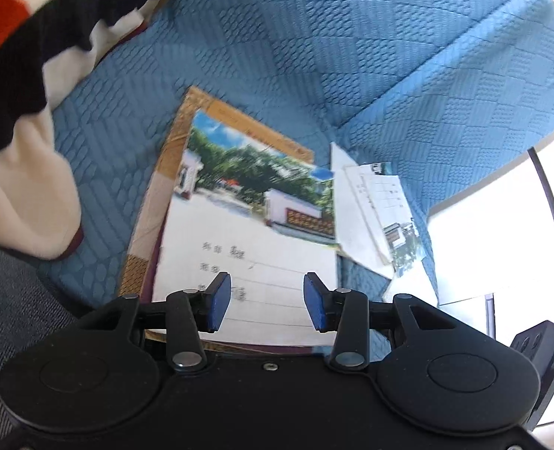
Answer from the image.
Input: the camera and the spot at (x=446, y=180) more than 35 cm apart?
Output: Yep.
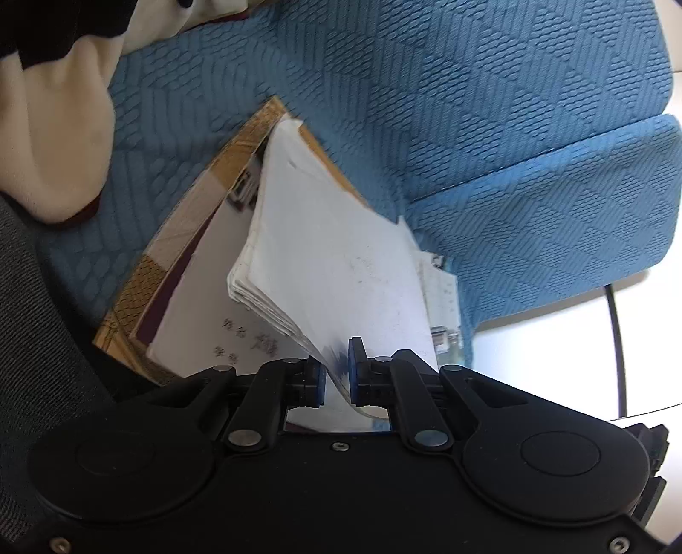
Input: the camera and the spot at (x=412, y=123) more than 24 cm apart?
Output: Yep.
